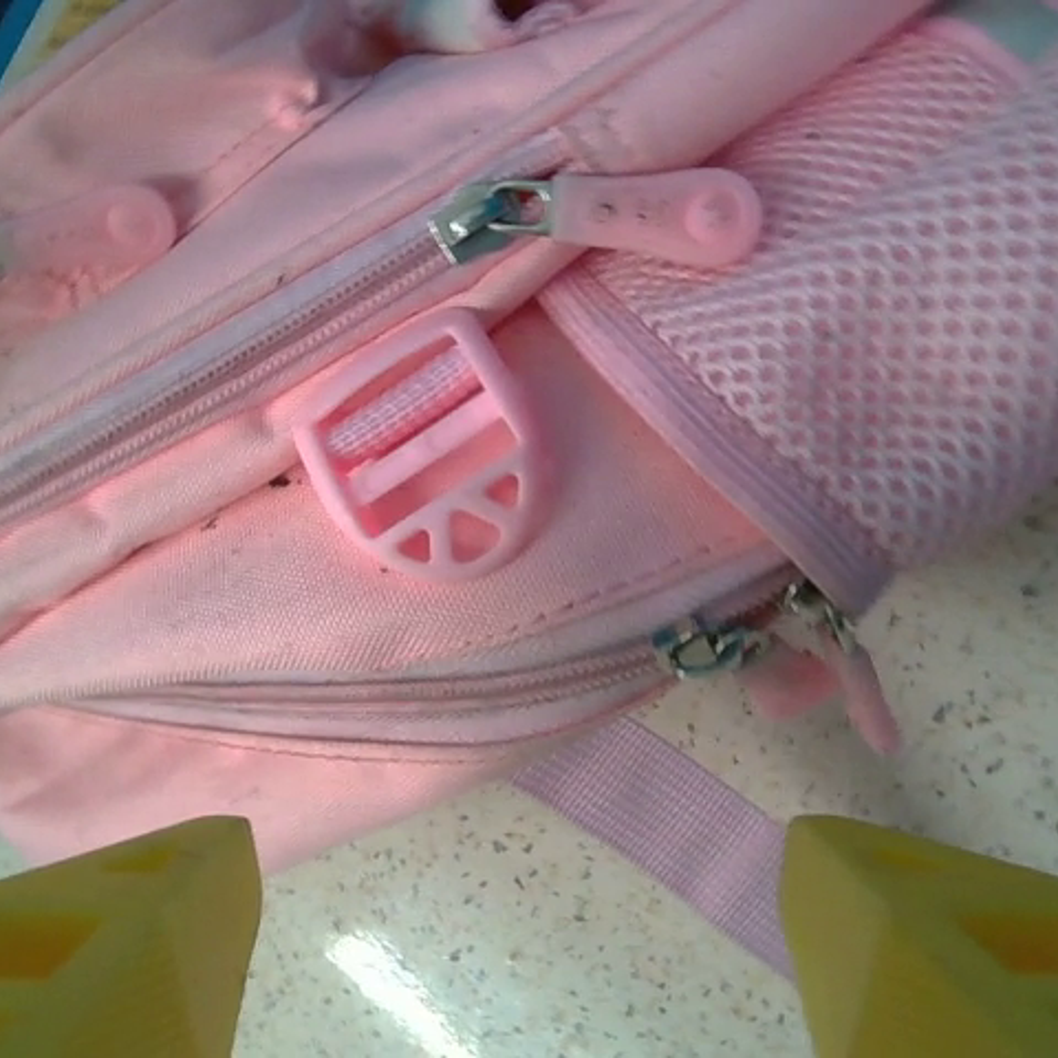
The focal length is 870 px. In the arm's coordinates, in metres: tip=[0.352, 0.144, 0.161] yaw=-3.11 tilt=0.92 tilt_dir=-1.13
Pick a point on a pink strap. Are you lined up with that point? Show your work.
Pink strap: pixel (622, 783)
Going straight down, the gripper lands at: (795, 857)
Offset right in the picture ≈ -0.044 m
Offset up in the picture ≈ 0.020 m
Picture right, in the arm's axes = (cos(yaw), sin(yaw)) = (cos(-3.11), sin(-3.11)) = (-1.000, -0.032)
Picture up, in the arm's axes = (-sin(yaw), cos(yaw)) = (0.032, -1.000)
Move = offset right × picture right + offset up × picture up = -0.044 × (-1.000, -0.032) + 0.020 × (0.032, -1.000) = (0.045, -0.019) m
Goal = tip + move = (0.352, 0.144) + (0.045, -0.019) = (0.397, 0.125) m
Distance to move = √(0.045² + (-0.019)²) = 0.049 m
Lined up (within 0.02 m)? 0.049 ≥ 0.02, so no
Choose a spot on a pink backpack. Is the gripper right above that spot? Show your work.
Pink backpack: pixel (441, 375)
Going straight down, the gripper lands at: (795, 857)
Offset right in the picture ≈ -0.015 m
Offset up in the picture ≈ 0.068 m
Picture right, in the arm's axes = (cos(yaw), sin(yaw)) = (cos(-3.11), sin(-3.11)) = (-1.000, -0.032)
Picture up, in the arm's axes = (-sin(yaw), cos(yaw)) = (0.032, -1.000)
Move = offset right × picture right + offset up × picture up = -0.015 × (-1.000, -0.032) + 0.068 × (0.032, -1.000) = (0.017, -0.068) m
Goal = tip + move = (0.352, 0.144) + (0.017, -0.068) = (0.369, 0.076) m
Distance to move = √(0.017² + (-0.068)²) = 0.070 m
Lined up (within 0.02 m)? 0.070 ≥ 0.02, so no
